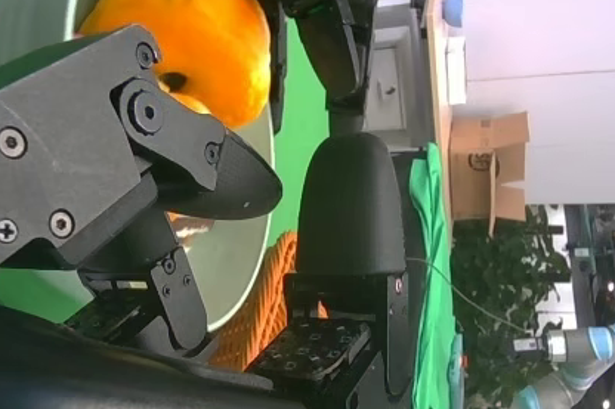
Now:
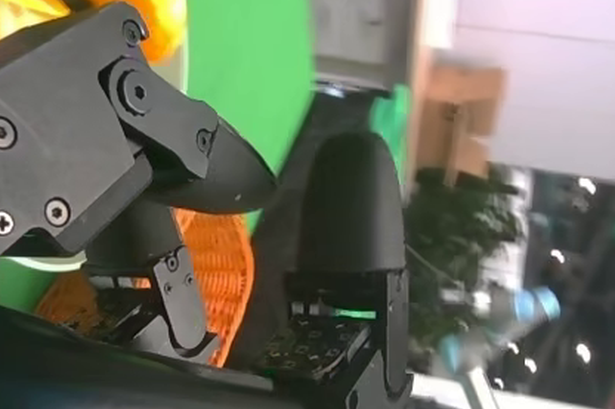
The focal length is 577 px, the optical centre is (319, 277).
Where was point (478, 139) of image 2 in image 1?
[511, 184]
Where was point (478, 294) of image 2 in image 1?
[552, 339]
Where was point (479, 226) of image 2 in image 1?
[528, 271]
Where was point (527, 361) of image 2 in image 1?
[604, 402]
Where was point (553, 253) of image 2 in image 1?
[605, 285]
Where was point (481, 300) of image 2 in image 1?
[556, 345]
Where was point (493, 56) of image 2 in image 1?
[511, 103]
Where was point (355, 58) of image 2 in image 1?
[376, 128]
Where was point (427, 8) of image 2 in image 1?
[439, 69]
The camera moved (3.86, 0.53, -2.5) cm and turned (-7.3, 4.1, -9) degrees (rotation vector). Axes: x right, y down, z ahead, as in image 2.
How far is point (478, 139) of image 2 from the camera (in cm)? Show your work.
Same point in image 1: (511, 184)
Lens distortion: small
Without the rotation = (511, 184) rotated by (7.3, -4.1, 9) degrees = (488, 138)
Parallax in x = 488 - 478 = 10 px
Pixels from centre = 488 - 319 = 169 px
Depth = (focal length * move right - pixels from centre * move ahead) / parallax = (577 * 3.86 - 169 * (-2.5)) / 10 = (2227.22 - (-422.5)) / 10 = 2649.72 / 10 = 265.0 cm
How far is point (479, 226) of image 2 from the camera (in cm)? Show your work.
Same point in image 1: (528, 271)
Lens distortion: small
Without the rotation = (528, 271) rotated by (7.3, -4.1, 9) degrees = (488, 227)
Parallax in x = 488 - 479 = 9 px, too small to triangulate
Estimated depth: about 470.2 cm
